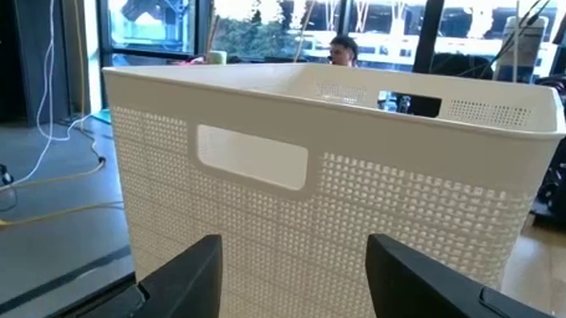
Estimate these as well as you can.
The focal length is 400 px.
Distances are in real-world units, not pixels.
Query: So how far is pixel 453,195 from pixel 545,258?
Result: about 48 centimetres
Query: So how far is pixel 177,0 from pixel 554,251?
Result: about 435 centimetres
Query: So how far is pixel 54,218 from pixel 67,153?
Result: about 133 centimetres
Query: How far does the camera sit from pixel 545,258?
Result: about 54 centimetres
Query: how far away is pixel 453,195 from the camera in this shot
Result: about 16 centimetres
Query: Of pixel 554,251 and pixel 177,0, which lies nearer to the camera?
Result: pixel 554,251
